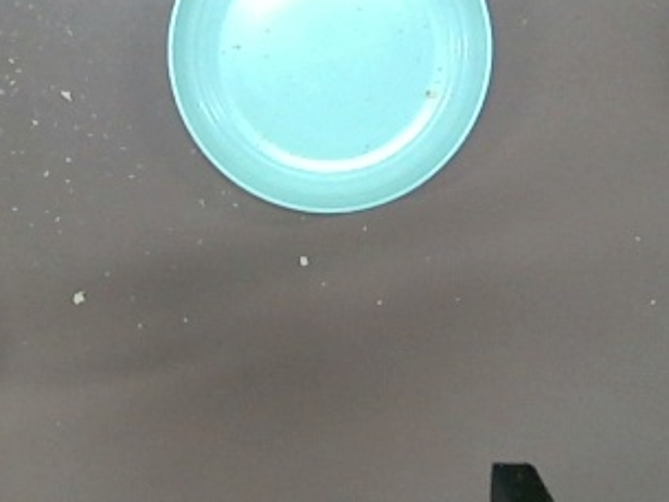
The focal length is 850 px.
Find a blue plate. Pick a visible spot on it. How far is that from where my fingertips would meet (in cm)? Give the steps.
Where the fingertips would meet: pixel (243, 482), depth ≈ 16.4 cm
Blue plate: pixel (330, 47), depth ≈ 53.7 cm
Forward = object depth − fingertip depth = 53.7 − 16.4 = 37.3 cm
Right of the fingertips ≈ 3.2 cm
Down from the fingertips ≈ -13.4 cm
Total distance = √(forward² + right² + down²) = √(37.3² + 3.2² + (-13.4)²) = 39.8 cm
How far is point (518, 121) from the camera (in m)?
0.551
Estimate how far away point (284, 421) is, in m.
0.579
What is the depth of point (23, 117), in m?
0.545
